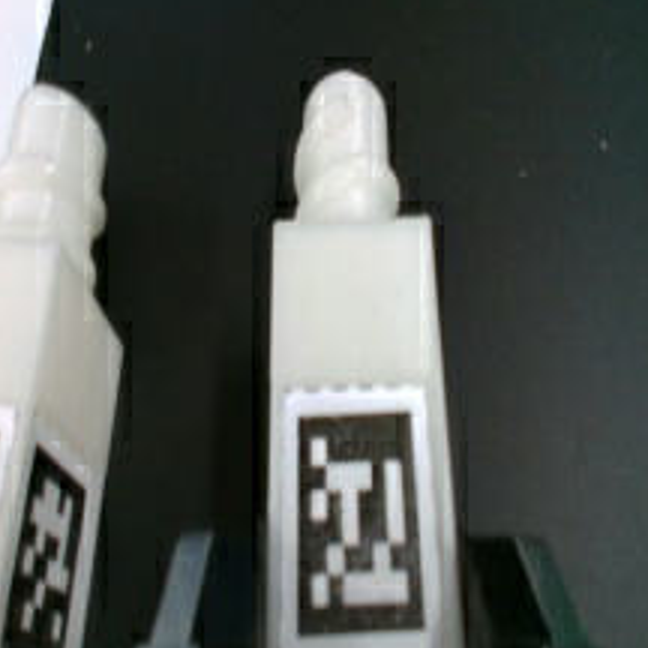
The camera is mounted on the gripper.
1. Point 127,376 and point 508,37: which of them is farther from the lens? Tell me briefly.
Probably point 508,37.
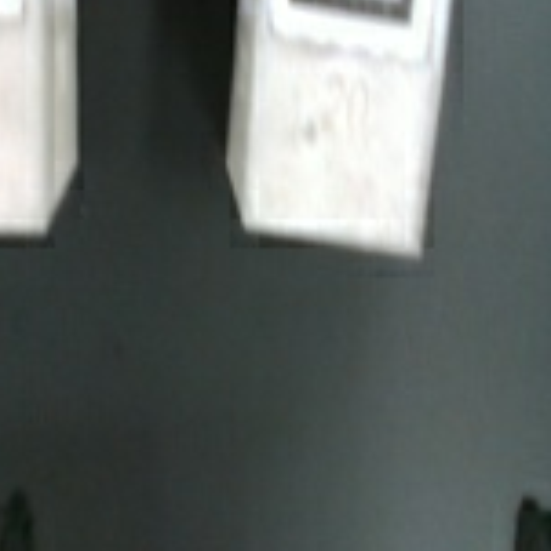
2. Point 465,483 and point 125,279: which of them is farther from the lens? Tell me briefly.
Probably point 465,483.
